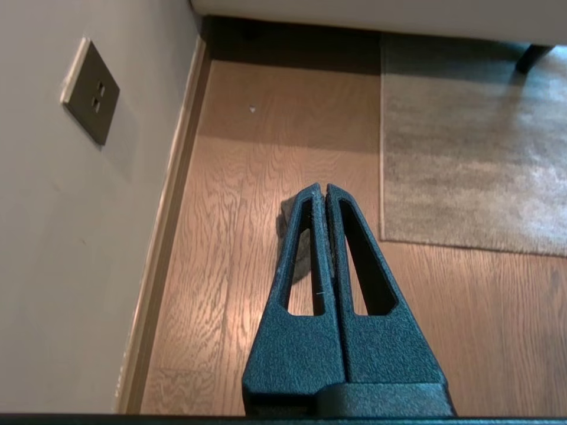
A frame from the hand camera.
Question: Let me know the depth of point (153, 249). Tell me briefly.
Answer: 0.670 meters or so.

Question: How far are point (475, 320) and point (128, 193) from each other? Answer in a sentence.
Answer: The distance is about 0.639 meters.

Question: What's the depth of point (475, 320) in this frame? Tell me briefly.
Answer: About 0.704 meters.

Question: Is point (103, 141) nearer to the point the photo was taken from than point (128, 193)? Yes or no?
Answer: yes

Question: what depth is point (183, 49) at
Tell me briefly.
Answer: Roughly 0.750 meters.

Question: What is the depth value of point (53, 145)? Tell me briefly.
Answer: Looks like 0.381 meters.

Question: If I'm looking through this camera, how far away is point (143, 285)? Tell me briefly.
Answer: Somewhere near 0.643 meters.

